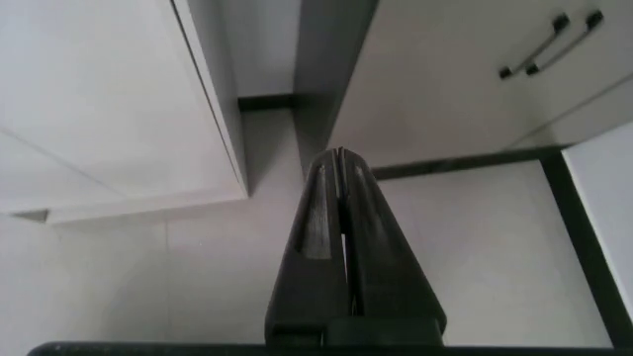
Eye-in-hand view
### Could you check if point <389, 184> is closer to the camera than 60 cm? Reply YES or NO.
NO

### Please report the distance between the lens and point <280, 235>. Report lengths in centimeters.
Roughly 103.9 cm

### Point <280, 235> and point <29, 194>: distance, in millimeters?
Roughly 649 mm

